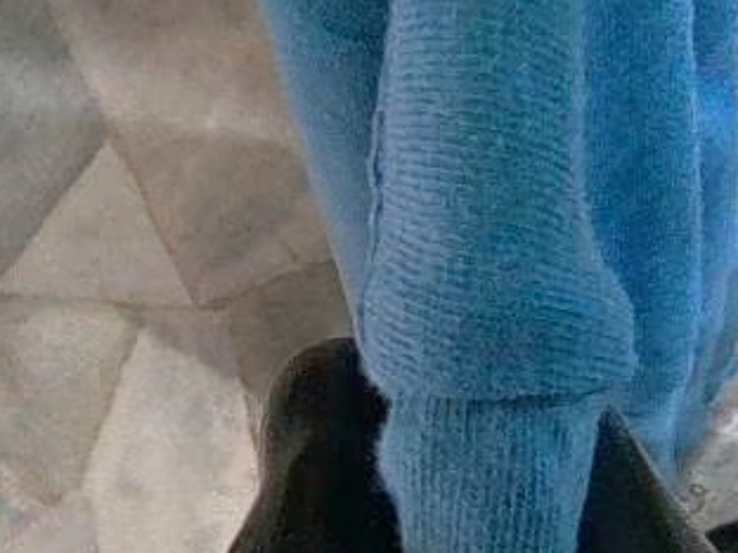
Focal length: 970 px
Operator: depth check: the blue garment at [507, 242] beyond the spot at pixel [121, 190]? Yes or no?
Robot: No.
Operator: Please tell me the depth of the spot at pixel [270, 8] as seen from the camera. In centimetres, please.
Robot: ~9.6 cm.
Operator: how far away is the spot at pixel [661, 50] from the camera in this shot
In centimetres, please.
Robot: ~9.4 cm.
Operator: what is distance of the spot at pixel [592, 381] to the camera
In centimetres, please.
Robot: ~6.0 cm.
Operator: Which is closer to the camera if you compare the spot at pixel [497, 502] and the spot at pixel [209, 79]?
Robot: The spot at pixel [497, 502].
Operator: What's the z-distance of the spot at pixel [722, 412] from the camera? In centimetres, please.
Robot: ~68.7 cm.
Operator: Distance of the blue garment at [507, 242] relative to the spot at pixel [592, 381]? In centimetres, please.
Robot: ~1.0 cm.
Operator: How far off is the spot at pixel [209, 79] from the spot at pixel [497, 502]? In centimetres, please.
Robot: ~80.3 cm.
